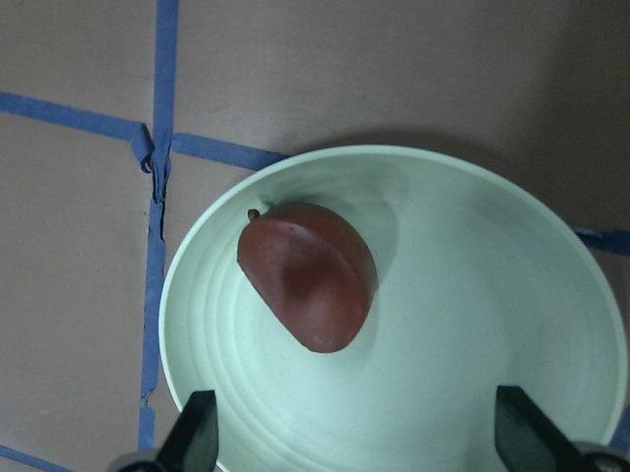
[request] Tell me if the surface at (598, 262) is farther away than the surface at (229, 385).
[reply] No
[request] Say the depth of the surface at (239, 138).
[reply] 20.4 centimetres
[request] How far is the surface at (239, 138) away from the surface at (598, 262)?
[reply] 16.2 centimetres
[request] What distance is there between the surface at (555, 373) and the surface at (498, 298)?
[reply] 4.0 centimetres
